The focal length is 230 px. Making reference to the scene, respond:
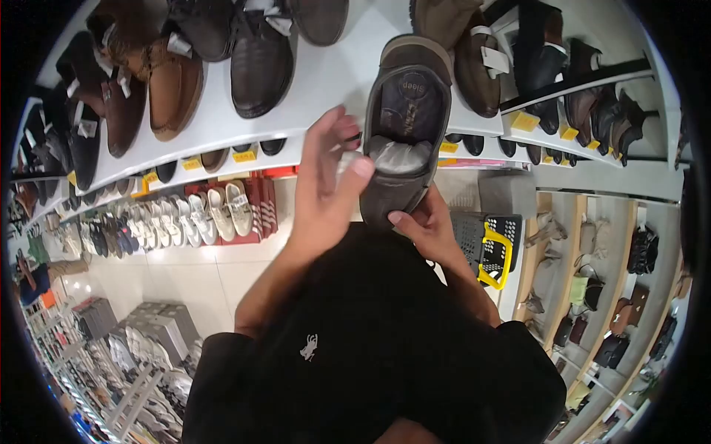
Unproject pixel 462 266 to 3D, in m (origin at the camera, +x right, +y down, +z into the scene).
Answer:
(0.173, 0.077, 0.328)

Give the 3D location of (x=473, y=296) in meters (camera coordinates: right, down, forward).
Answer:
(0.209, 0.138, 0.343)

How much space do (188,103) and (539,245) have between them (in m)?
2.115

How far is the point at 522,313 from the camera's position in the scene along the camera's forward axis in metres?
1.468

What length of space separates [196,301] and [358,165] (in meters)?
1.875

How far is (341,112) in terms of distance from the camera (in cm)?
22.3

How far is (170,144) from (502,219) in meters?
1.665

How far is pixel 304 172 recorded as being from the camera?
0.221 metres

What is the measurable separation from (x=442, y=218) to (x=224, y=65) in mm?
442

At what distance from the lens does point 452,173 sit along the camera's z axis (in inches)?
59.72

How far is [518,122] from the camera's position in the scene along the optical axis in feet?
1.145

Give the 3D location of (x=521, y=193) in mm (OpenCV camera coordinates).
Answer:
(1136, -171, 1233)

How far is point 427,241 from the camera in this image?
30.1 cm

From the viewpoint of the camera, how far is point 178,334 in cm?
112.5

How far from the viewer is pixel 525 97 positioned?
0.288 meters

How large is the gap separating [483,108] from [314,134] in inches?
12.12

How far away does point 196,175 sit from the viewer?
25.46 inches

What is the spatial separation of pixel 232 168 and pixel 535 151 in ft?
4.257
